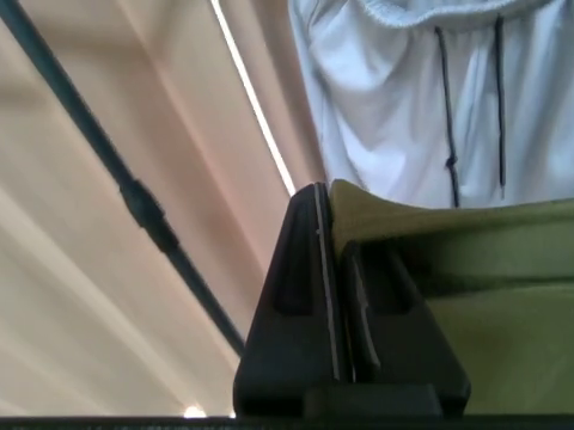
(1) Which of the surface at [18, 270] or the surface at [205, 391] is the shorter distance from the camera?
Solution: The surface at [18, 270]
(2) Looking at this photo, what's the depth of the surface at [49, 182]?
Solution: 0.541 m
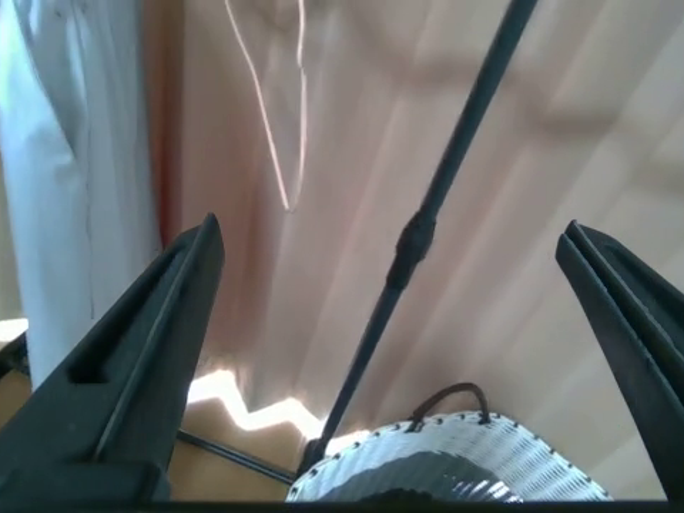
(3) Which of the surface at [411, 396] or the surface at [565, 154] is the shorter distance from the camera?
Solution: The surface at [565, 154]
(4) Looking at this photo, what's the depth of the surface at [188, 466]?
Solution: 0.958 m
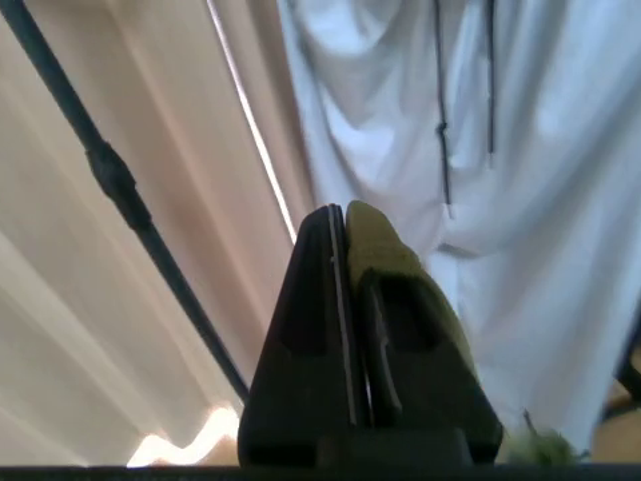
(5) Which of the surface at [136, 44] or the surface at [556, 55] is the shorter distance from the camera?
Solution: The surface at [556, 55]
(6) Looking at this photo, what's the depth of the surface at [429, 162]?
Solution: 0.441 m
